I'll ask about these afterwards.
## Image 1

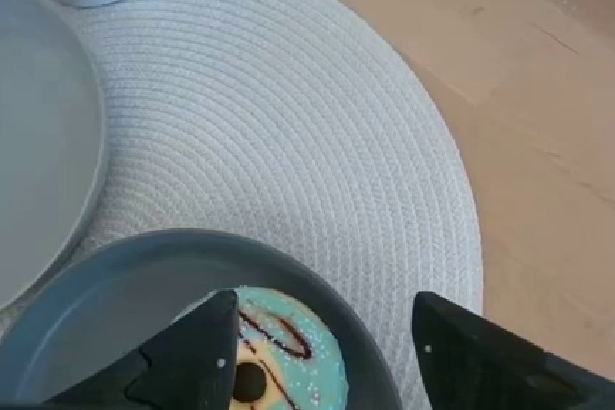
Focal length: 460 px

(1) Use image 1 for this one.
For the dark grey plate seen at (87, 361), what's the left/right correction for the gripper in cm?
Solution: left: 10.6
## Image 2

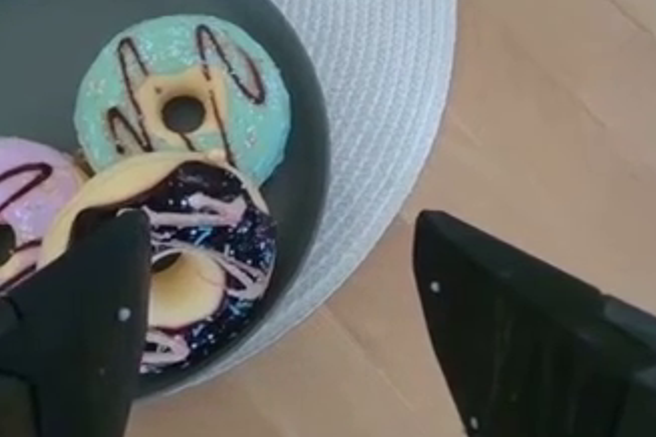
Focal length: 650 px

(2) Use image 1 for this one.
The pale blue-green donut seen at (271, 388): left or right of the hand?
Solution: left
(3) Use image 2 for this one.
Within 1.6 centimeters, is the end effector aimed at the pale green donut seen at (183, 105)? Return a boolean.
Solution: False
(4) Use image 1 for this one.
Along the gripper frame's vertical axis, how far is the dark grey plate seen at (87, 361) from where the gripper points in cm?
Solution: down: 7.5
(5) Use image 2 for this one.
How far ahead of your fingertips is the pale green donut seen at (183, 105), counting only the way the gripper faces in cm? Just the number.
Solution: 14.8
